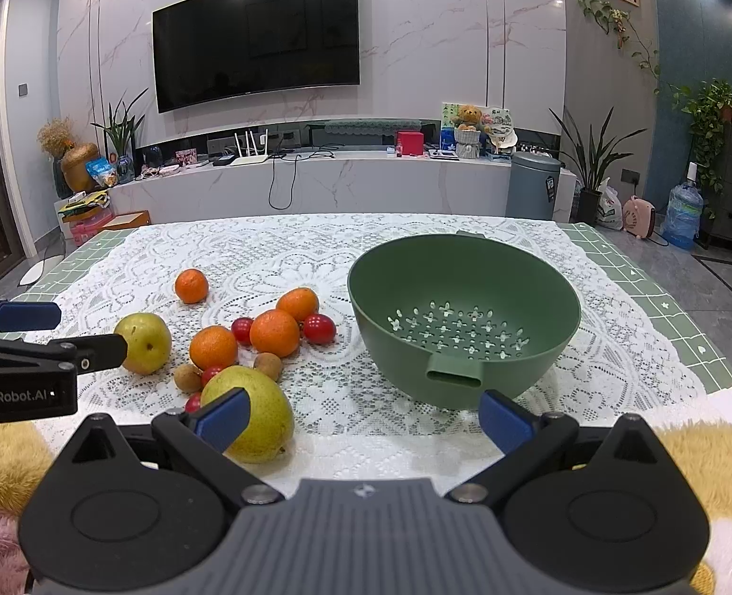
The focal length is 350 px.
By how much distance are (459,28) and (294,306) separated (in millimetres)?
1947

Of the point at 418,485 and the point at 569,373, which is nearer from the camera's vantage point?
the point at 418,485

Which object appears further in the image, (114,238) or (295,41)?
(295,41)

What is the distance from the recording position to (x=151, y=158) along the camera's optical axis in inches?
76.73

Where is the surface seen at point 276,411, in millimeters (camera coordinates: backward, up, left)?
(-220, -74, 59)

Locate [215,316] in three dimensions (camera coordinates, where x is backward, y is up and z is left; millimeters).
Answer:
(-390, -21, 176)

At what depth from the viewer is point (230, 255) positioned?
526 millimetres

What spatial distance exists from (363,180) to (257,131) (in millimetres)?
716

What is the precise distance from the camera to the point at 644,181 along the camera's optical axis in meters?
1.81

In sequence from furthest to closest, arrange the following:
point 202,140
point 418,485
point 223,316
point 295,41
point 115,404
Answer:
point 202,140
point 295,41
point 223,316
point 115,404
point 418,485

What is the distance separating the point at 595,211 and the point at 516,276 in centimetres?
189.9

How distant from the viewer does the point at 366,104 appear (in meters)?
1.75

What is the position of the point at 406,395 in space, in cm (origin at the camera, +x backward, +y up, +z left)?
(-28.7, -8.2, -3.4)

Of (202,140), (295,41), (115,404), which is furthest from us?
(202,140)

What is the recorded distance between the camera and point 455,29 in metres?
1.48

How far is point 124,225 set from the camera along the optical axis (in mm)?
1678

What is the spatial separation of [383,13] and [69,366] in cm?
206.3

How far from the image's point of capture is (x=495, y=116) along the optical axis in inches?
67.14

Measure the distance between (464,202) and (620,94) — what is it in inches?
53.58

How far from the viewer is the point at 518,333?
339 millimetres

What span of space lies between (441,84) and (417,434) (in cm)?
193.8

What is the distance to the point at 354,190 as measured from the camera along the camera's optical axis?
176.8cm
